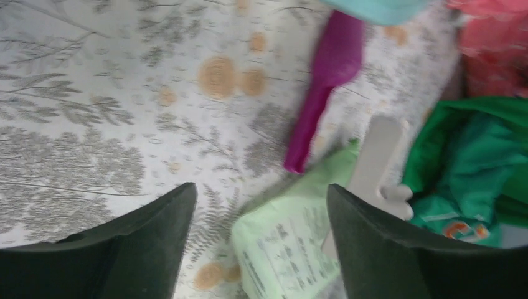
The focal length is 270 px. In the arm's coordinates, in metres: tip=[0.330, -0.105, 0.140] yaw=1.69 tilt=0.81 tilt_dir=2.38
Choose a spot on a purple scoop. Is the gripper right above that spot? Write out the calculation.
Purple scoop: pixel (336, 65)
Where the gripper would land: (173, 130)
Offset right in the picture: about 0.177 m
Offset up in the picture: about 0.050 m
Picture right, in the arm's axes = (cos(yaw), sin(yaw)) = (cos(1.69), sin(1.69)) = (-0.119, 0.993)
Picture up, in the arm's axes = (-sin(yaw), cos(yaw)) = (-0.993, -0.119)
Move = offset right * picture right + offset up * picture up = 0.177 * (-0.119, 0.993) + 0.050 * (-0.993, -0.119) = (-0.071, 0.170) m
New position = tip + move = (0.330, -0.105) + (-0.071, 0.170) = (0.259, 0.065) m
Length of the move = sqrt((-0.071)^2 + 0.170^2) = 0.184 m
Lined up (within 0.02 m)? 0.184 >= 0.02, so no
